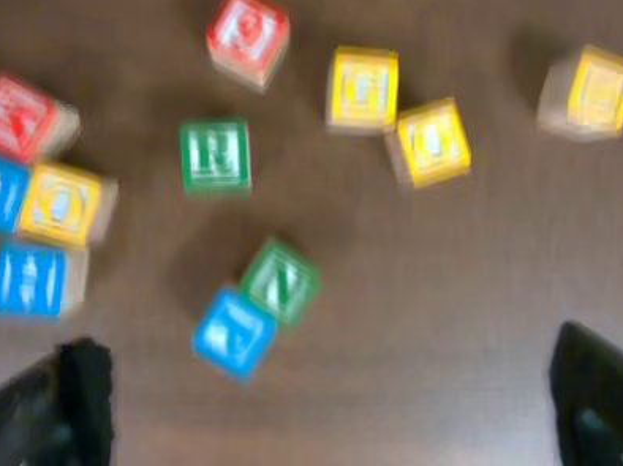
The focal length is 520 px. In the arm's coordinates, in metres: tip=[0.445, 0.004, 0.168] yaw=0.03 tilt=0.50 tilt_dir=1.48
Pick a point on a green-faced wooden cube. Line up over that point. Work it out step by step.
Green-faced wooden cube: at (279, 286)
Going straight down, the gripper lands at: (289, 266)
Error right in the picture ≈ -0.005 m
Error up in the picture ≈ -0.010 m
Picture right, in the arm's axes = (cos(yaw), sin(yaw)) = (cos(0.03), sin(0.03)) = (1.000, 0.030)
Picture up, in the arm's axes = (-sin(yaw), cos(yaw)) = (-0.030, 1.000)
Move = error right × picture right + error up × picture up = -0.005 × (1.000, 0.030) + (-0.010) × (-0.030, 1.000) = (-0.005, -0.010) m
Goal = tip + move = (0.445, 0.004) + (-0.005, -0.010) = (0.440, -0.006) m
Distance to move = √((-0.005)² + (-0.010)²) = 0.011 m
Lined up before moving (within 0.02 m)? 0.011 < 0.02, so yes
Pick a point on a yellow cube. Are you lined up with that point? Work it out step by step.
Yellow cube: at (65, 188)
Going straight down, the gripper lands at: (289, 266)
Error right in the picture ≈ -0.104 m
Error up in the picture ≈ 0.034 m
Picture right, in the arm's axes = (cos(yaw), sin(yaw)) = (cos(0.03), sin(0.03)) = (1.000, 0.030)
Picture up, in the arm's axes = (-sin(yaw), cos(yaw)) = (-0.030, 1.000)
Move = error right × picture right + error up × picture up = -0.104 × (1.000, 0.030) + 0.034 × (-0.030, 1.000) = (-0.105, 0.031) m
Goal = tip + move = (0.445, 0.004) + (-0.105, 0.031) = (0.340, 0.035) m
Distance to move = √((-0.105)² + 0.031²) = 0.109 m
Lined up (within 0.02 m)? 0.109 ≥ 0.02, so no
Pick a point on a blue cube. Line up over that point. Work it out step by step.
Blue cube: at (234, 338)
Going straight down, the gripper lands at: (289, 266)
Error right in the picture ≈ -0.026 m
Error up in the picture ≈ -0.034 m
Picture right, in the arm's axes = (cos(yaw), sin(yaw)) = (cos(0.03), sin(0.03)) = (1.000, 0.030)
Picture up, in the arm's axes = (-sin(yaw), cos(yaw)) = (-0.030, 1.000)
Move = error right × picture right + error up × picture up = -0.026 × (1.000, 0.030) + (-0.034) × (-0.030, 1.000) = (-0.025, -0.035) m
Goal = tip + move = (0.445, 0.004) + (-0.025, -0.035) = (0.420, -0.031) m
Distance to move = √((-0.025)² + (-0.035)²) = 0.043 m
Lined up before moving (within 0.02 m)? 0.043 ≥ 0.02, so no
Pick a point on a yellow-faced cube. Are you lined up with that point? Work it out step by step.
Yellow-faced cube: at (364, 70)
Going straight down, the gripper lands at: (289, 266)
Error right in the picture ≈ 0.034 m
Error up in the picture ≈ 0.093 m
Picture right, in the arm's axes = (cos(yaw), sin(yaw)) = (cos(0.03), sin(0.03)) = (1.000, 0.030)
Picture up, in the arm's axes = (-sin(yaw), cos(yaw)) = (-0.030, 1.000)
Move = error right × picture right + error up × picture up = 0.034 × (1.000, 0.030) + 0.093 × (-0.030, 1.000) = (0.031, 0.094) m
Goal = tip + move = (0.445, 0.004) + (0.031, 0.094) = (0.476, 0.098) m
Distance to move = √(0.031² + 0.094²) = 0.099 m
Lined up (within 0.02 m)? 0.099 ≥ 0.02, so no
